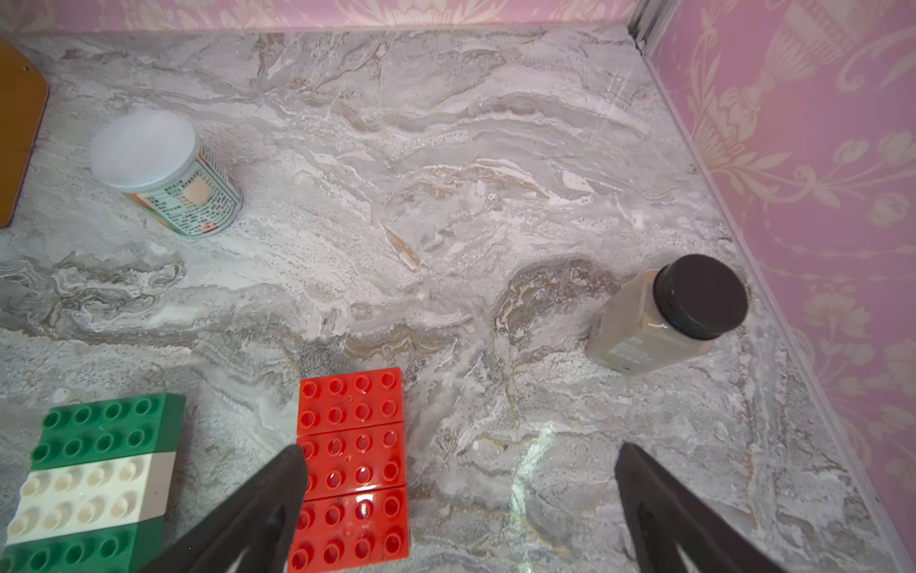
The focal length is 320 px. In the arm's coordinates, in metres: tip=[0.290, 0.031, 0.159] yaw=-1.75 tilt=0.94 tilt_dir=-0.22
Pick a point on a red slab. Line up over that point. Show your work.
Red slab: pixel (351, 530)
Where the gripper would land: (449, 460)
Offset right in the image: about -0.055 m
Offset up in the image: about -0.032 m
Image right, in the arm's axes = (cos(yaw), sin(yaw)) = (cos(-1.75), sin(-1.75)) = (-0.178, -0.984)
Image up, in the arm's axes = (-sin(yaw), cos(yaw)) = (0.984, -0.178)
Move = offset right * image right + offset up * image up = -0.055 * (-0.178, -0.984) + (-0.032) * (0.984, -0.178) = (-0.022, 0.060) m
Target = tip + move = (0.290, 0.031) + (-0.022, 0.060) = (0.268, 0.091) m
Length of the move = sqrt((-0.022)^2 + 0.060^2) = 0.064 m
Lined up to begin with (within 0.02 m)? 0.064 >= 0.02, so no
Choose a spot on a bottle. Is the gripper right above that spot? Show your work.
Bottle: pixel (660, 323)
Where the gripper would land: (449, 460)
Offset right in the image: about 0.112 m
Offset up in the image: about 0.064 m
Image right, in the arm's axes = (cos(yaw), sin(yaw)) = (cos(-1.75), sin(-1.75)) = (-0.178, -0.984)
Image up, in the arm's axes = (-sin(yaw), cos(yaw)) = (0.984, -0.178)
Move = offset right * image right + offset up * image up = 0.112 * (-0.178, -0.984) + 0.064 * (0.984, -0.178) = (0.043, -0.122) m
Target = tip + move = (0.290, 0.031) + (0.043, -0.122) = (0.333, -0.091) m
Length of the move = sqrt(0.043^2 + (-0.122)^2) = 0.129 m
Lined up (within 0.02 m)? 0.129 >= 0.02, so no
